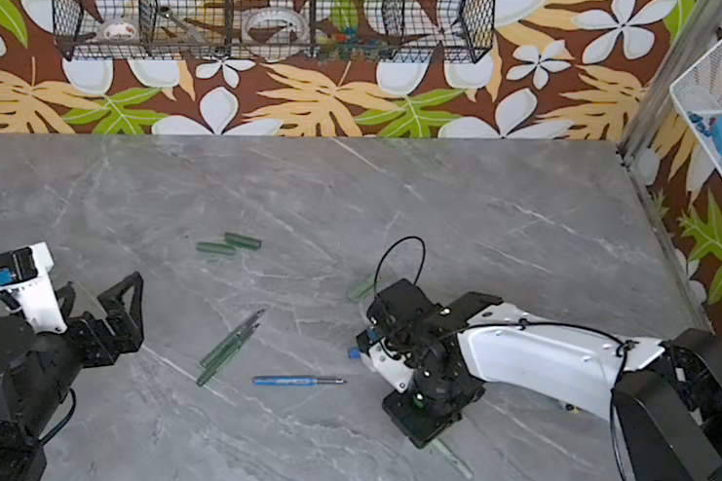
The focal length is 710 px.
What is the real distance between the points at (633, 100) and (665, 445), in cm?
88.8
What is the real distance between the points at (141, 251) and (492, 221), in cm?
55.5
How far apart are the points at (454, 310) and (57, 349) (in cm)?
38.8
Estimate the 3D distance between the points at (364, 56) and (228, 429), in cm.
52.2
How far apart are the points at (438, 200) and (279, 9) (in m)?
0.413
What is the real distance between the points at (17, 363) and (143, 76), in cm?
67.4
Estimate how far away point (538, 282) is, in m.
1.061
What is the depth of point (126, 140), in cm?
125.0
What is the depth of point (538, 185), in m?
1.192
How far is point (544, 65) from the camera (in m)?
1.145
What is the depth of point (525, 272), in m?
1.073
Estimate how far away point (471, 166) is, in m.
1.224
